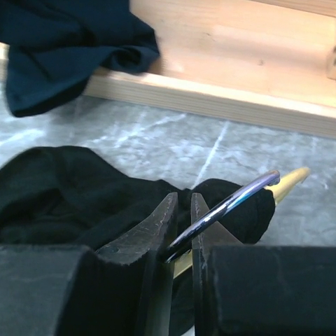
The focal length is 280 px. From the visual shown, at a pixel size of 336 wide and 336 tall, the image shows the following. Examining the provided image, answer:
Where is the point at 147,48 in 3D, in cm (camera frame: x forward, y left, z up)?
(35.0, 2.6, 15.1)

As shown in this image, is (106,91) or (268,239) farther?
(106,91)

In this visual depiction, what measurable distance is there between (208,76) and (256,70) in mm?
73

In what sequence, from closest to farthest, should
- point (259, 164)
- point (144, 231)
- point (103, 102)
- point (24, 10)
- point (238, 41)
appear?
1. point (144, 231)
2. point (24, 10)
3. point (259, 164)
4. point (103, 102)
5. point (238, 41)

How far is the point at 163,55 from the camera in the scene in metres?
0.394

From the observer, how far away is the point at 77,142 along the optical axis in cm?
36.0

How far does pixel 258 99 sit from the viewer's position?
323 millimetres

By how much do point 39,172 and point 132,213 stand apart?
0.412 feet

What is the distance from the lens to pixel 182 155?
0.356 metres

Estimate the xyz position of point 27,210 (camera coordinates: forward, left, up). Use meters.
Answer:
(0.308, 0.150, -0.045)

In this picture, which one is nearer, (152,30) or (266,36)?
(152,30)

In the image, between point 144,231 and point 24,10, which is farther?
point 24,10

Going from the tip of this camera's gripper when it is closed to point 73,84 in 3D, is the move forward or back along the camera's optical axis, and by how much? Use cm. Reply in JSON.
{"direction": "forward", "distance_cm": 15.3}

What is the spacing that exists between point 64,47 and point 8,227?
0.200m

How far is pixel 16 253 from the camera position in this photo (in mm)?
36

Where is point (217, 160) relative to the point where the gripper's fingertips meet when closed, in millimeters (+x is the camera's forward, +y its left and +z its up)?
(205, -56, 27)

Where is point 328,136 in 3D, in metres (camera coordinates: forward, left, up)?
(0.361, -0.223, 0.043)

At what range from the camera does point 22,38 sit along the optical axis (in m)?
0.295

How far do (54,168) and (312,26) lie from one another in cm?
43.7

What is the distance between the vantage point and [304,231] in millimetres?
328

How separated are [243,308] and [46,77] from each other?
0.344 m

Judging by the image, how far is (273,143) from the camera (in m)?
0.363

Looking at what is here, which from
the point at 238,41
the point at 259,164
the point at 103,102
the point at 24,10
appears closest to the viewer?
the point at 24,10

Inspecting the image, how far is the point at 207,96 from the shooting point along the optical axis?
32.8 centimetres

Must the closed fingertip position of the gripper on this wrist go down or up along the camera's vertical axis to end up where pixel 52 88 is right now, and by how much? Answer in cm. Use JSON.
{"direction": "up", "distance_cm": 10.4}

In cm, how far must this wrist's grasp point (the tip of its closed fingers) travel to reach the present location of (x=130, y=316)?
9.9

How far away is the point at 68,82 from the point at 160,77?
0.103 metres
